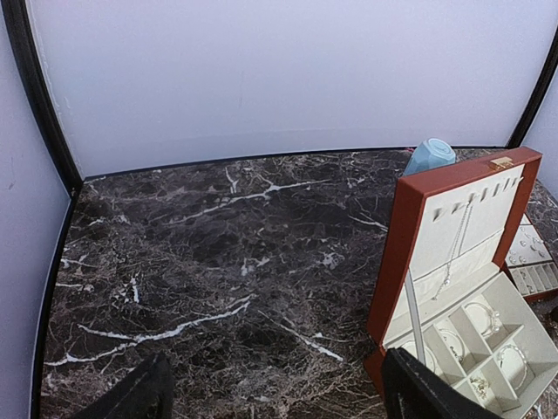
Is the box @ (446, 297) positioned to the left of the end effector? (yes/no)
No.
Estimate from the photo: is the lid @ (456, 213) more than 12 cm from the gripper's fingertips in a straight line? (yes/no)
Yes.
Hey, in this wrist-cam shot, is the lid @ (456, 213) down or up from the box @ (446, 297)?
Up.
